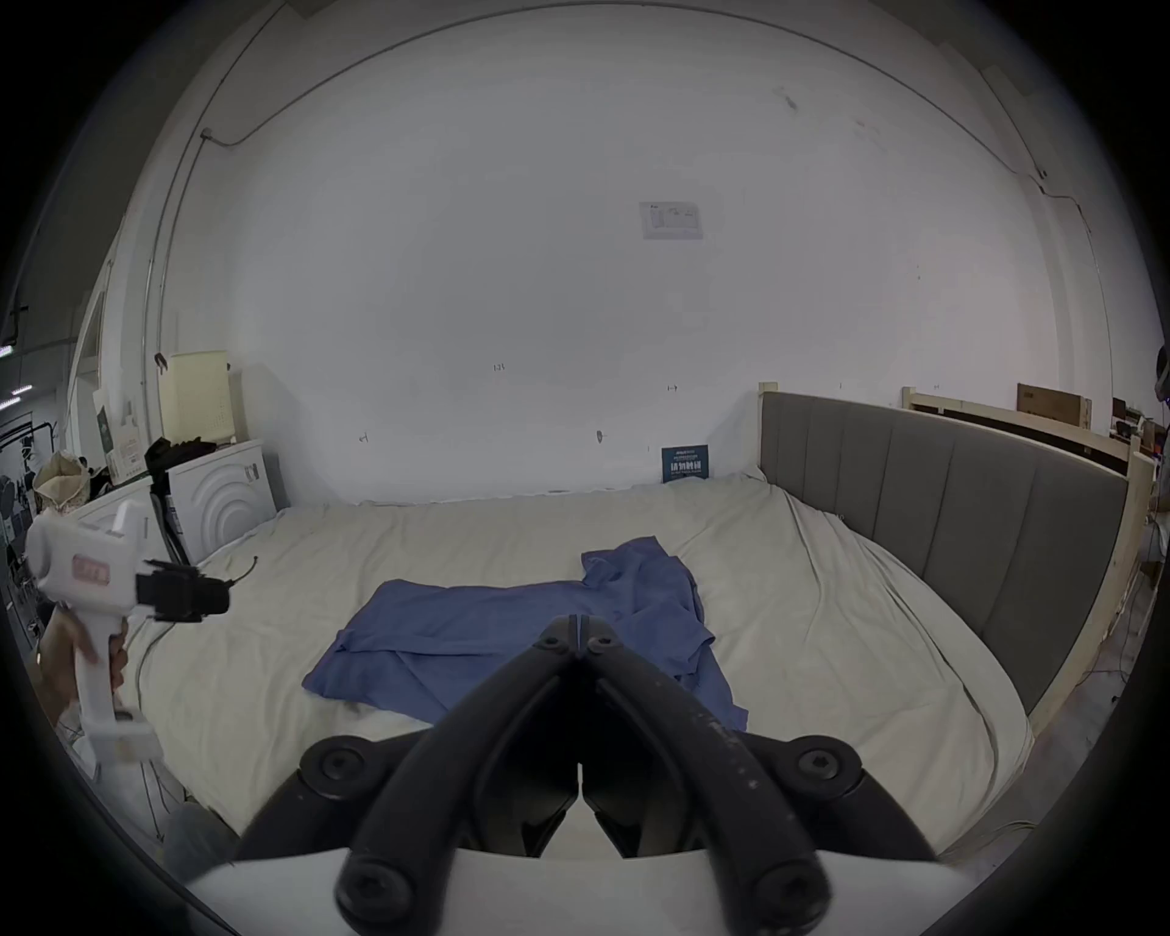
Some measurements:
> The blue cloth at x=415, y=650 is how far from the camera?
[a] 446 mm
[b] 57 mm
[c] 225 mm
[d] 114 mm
a
